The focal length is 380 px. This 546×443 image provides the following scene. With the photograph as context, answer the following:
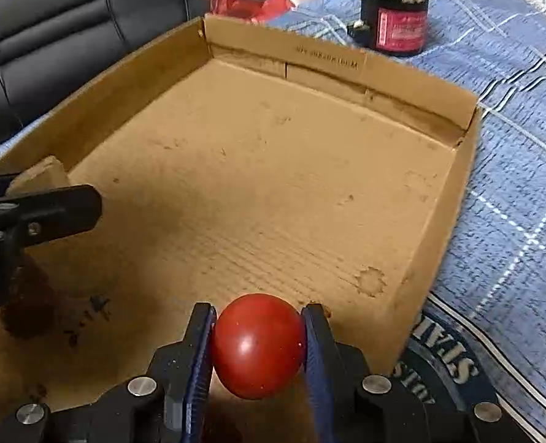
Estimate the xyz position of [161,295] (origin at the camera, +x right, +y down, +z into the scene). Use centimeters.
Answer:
(-4.8, 3.2, 15.6)

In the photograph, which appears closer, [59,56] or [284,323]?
[284,323]

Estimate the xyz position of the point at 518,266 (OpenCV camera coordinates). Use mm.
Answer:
(124, 23, 161)

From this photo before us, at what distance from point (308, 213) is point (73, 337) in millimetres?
124

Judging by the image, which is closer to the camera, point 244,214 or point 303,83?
point 244,214

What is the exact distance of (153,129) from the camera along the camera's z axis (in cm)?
22.4

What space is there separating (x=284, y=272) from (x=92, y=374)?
0.094m

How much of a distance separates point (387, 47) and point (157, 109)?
187 mm

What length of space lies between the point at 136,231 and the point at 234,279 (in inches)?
2.20

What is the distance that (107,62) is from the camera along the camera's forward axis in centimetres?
87.3

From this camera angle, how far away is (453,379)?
133 millimetres

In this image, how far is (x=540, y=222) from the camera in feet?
0.570

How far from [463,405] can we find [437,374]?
18 millimetres

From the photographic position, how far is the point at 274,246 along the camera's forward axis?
0.560ft

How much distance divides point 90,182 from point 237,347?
0.488 ft

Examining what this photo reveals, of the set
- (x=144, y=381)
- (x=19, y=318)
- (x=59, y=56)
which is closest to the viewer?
(x=144, y=381)

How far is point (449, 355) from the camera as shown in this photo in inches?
5.46

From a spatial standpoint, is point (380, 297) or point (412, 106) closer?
point (380, 297)

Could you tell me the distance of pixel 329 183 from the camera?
19.3 cm

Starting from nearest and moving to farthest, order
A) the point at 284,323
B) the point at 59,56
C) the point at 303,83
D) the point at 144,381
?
1. the point at 144,381
2. the point at 284,323
3. the point at 303,83
4. the point at 59,56

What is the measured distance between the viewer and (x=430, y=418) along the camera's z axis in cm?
7.0

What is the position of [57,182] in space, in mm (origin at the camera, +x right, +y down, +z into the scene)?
(-87, -16, 135)

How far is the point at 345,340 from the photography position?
0.145m
